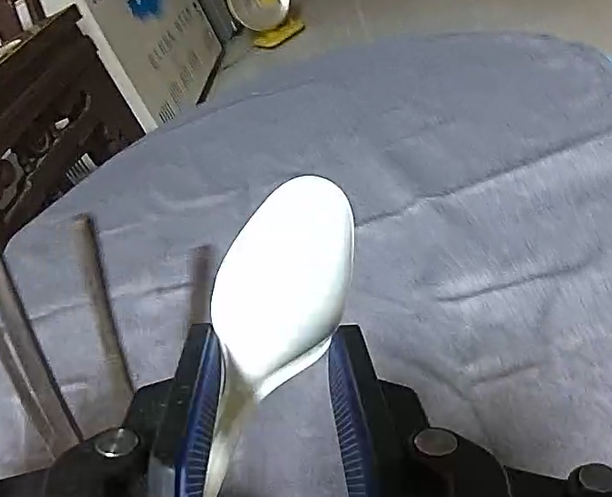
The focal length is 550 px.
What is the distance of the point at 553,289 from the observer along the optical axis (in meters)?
0.327

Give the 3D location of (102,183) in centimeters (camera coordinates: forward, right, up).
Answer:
(68.9, -27.2, 8.5)

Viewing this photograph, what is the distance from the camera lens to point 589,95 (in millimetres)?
447

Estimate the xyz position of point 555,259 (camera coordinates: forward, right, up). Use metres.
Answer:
(0.343, 0.171, -0.011)

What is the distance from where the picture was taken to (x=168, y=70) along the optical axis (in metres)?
2.055

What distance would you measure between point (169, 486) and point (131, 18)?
204.9cm

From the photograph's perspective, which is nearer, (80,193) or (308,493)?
(308,493)

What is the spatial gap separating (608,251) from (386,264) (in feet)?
0.535

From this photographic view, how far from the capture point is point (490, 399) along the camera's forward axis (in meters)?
0.294

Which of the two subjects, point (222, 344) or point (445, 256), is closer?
point (222, 344)

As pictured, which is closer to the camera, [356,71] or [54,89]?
[356,71]

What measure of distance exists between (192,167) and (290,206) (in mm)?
523

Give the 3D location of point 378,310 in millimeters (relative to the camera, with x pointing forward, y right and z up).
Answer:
(375, 51, -43)

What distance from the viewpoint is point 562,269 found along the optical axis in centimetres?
33.5

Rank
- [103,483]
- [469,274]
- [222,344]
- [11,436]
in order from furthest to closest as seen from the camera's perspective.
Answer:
[11,436], [469,274], [222,344], [103,483]

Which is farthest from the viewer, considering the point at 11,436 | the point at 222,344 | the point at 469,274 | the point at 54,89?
the point at 54,89

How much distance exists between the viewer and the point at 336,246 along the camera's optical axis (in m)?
0.123

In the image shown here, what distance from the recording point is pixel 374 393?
0.096 metres

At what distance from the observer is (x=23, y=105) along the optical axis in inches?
29.79

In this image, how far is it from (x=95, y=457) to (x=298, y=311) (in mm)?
57

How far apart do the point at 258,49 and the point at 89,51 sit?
69.79 inches

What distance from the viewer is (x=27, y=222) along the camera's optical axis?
687mm

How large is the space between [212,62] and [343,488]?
254.5 cm
